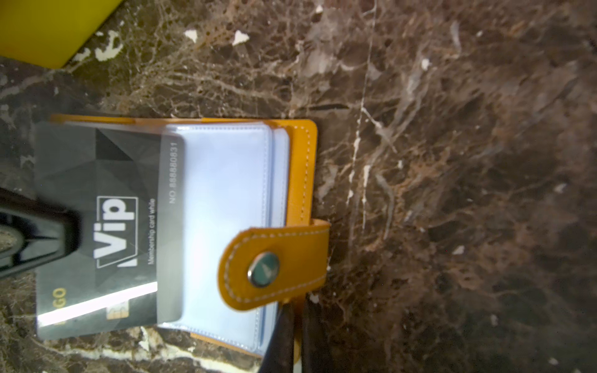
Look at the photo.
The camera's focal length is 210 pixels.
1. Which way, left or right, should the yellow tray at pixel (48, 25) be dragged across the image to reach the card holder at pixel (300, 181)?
right
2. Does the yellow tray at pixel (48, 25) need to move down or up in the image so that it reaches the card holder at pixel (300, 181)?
down
